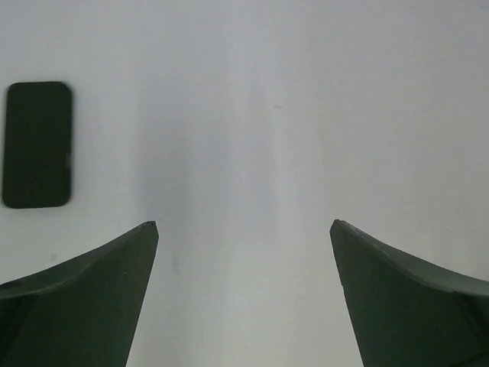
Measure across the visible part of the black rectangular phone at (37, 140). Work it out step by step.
True size ~ 15.0 cm
Edges: (36, 207), (38, 82)
Size in the image = sqrt((38 - 36)**2 + (207 - 82)**2) = 125 px
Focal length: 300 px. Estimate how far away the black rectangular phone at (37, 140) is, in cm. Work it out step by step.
Depth = focal length * true size / size in the image = 300 * 15.0 / 125 = 36.0 cm
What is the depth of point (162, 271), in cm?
34.2
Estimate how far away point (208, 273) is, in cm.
34.5
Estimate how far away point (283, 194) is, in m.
0.364
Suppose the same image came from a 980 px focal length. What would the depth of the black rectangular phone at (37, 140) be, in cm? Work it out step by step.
Depth = focal length * true size / size in the image = 980 * 15.0 / 125 = 117.6 cm
